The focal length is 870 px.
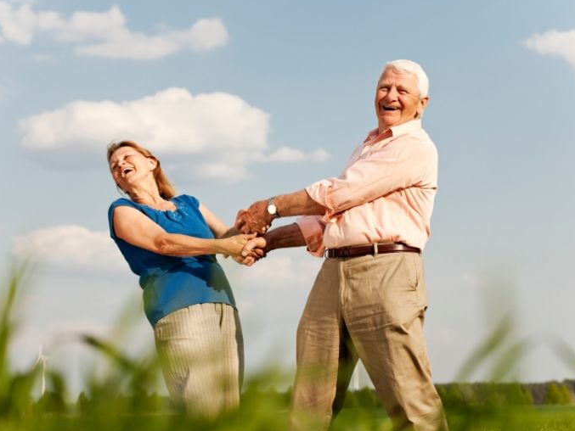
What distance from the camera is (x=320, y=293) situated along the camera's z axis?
422cm

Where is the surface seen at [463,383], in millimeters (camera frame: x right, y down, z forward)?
(336, 322, 1662)

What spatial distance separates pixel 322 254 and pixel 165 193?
3.09 ft

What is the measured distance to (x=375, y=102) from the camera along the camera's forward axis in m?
4.43

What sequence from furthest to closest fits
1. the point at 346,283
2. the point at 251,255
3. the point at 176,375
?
the point at 251,255
the point at 346,283
the point at 176,375

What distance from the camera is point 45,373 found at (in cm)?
176

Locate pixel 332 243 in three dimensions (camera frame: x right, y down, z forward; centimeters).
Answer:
(22, 14, 415)

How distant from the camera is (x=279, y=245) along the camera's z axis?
4.95 metres

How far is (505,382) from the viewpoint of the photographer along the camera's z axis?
1.58 meters

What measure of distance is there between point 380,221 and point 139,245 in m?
1.19

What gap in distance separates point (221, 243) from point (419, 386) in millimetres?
1237

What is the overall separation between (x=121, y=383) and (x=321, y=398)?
247cm

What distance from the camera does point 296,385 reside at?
1697 mm

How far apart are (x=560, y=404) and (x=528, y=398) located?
1491 cm

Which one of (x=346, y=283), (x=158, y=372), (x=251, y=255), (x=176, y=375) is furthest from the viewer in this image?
(x=251, y=255)

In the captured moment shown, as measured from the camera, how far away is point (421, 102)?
174 inches

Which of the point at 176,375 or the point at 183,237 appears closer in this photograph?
the point at 176,375

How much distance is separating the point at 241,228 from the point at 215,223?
0.19m

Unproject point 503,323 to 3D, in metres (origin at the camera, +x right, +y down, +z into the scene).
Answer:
(0.37, 0.19, 1.50)

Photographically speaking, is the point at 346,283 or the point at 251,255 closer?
the point at 346,283

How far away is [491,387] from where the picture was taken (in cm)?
160

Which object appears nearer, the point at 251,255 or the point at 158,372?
the point at 158,372

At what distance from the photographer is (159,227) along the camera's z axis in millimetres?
4288
